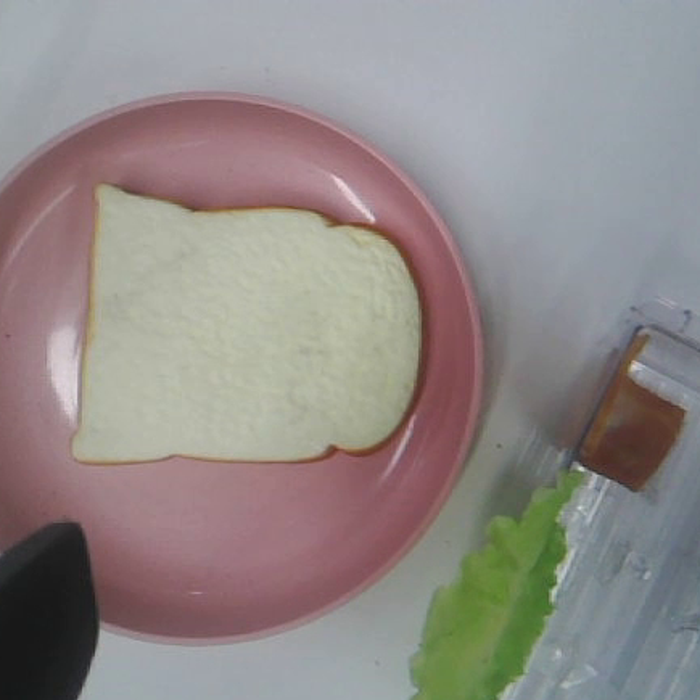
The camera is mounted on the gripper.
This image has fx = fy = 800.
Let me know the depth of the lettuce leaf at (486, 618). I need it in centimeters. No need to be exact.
27 cm.

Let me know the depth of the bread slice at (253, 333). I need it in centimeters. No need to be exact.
31 cm.

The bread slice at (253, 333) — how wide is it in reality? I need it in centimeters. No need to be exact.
13 cm.

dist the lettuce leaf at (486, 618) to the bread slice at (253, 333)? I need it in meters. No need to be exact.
0.13 m.

